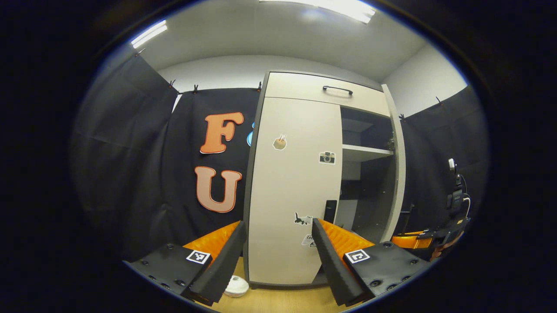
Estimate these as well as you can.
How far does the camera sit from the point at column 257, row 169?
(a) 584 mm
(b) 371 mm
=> b
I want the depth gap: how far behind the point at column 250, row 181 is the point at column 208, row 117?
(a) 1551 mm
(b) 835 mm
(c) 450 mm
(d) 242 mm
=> c
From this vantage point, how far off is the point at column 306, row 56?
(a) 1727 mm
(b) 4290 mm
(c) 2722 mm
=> a
